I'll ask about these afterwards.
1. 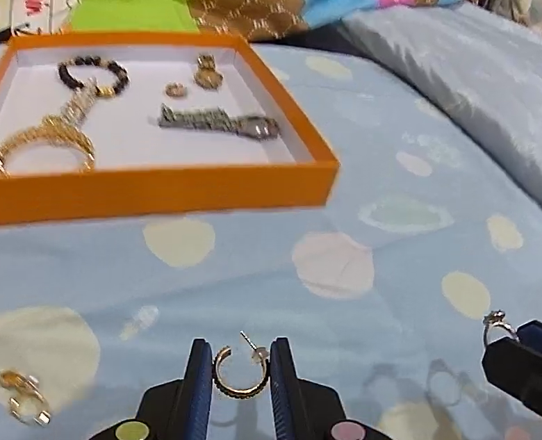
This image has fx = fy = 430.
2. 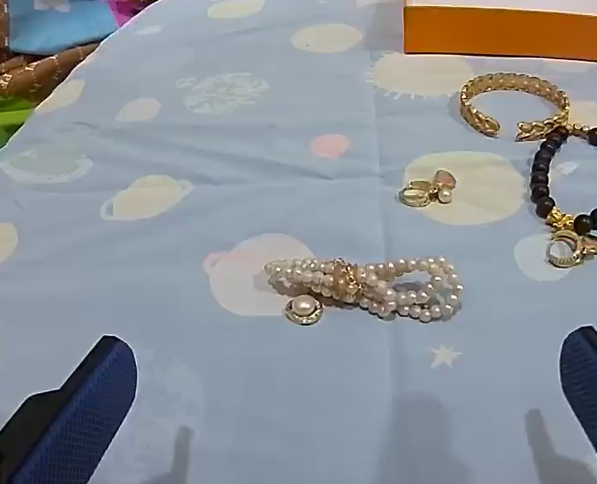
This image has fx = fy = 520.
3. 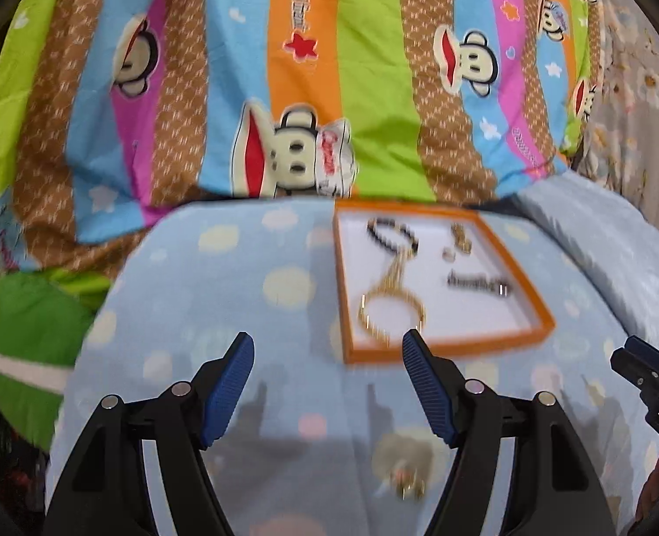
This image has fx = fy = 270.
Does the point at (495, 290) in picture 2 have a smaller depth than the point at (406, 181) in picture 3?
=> yes
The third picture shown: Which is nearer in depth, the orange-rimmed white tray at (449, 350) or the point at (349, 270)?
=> the orange-rimmed white tray at (449, 350)
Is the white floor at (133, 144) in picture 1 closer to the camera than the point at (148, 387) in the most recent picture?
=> no
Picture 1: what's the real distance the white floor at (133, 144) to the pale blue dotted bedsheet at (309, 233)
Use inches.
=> 4.9 inches
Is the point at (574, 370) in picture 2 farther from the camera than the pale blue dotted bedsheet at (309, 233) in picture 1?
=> no
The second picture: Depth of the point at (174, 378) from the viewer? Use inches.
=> 6.7 inches
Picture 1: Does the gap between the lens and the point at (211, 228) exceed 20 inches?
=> no
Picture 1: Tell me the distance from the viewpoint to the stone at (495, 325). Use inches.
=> 6.0 inches
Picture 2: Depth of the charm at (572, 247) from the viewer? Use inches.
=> 7.1 inches
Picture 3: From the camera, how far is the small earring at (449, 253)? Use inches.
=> 11.9 inches
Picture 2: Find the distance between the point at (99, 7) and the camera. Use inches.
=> 22.6 inches
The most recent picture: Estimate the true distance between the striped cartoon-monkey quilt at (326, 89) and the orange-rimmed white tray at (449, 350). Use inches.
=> 17.4 inches
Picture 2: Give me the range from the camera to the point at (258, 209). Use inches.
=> 8.9 inches
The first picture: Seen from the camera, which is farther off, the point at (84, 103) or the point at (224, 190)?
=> the point at (84, 103)
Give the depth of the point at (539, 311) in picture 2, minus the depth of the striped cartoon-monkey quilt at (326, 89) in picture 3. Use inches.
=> -9.1 inches
